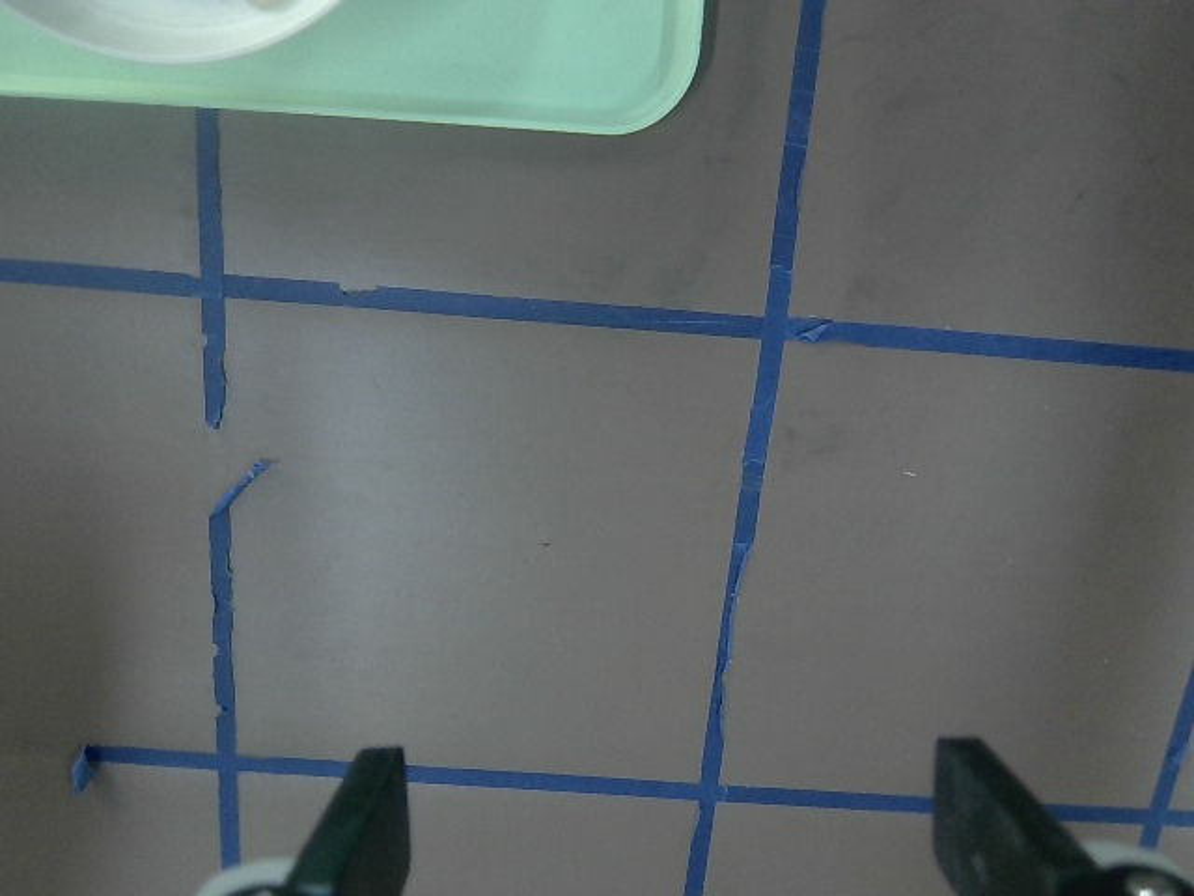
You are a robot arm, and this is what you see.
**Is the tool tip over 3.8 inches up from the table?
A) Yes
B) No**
A

